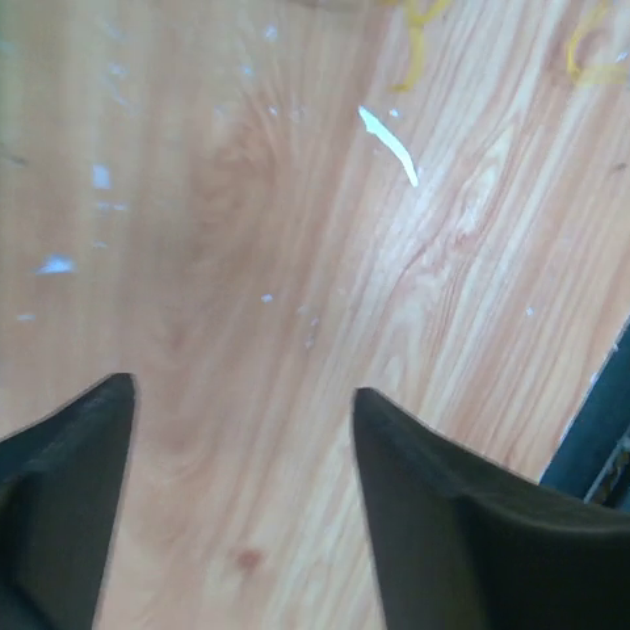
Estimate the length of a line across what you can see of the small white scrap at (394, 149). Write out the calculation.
Real span ≈ 3.3 cm
Edge pixels: (359, 107), (418, 178)
Span in the image = √((418 − 359)² + (178 − 107)²) = 92 px
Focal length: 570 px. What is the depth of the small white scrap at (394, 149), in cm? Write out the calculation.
Depth = focal length × real span / span in the image = 570 × 3.3 / 92 = 20.4 cm
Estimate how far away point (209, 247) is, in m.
0.221
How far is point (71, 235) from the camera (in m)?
0.224
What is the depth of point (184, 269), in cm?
22.6
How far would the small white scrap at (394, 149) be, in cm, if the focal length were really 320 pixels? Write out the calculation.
Depth = focal length × real span / span in the image = 320 × 3.3 / 92 = 11.5 cm
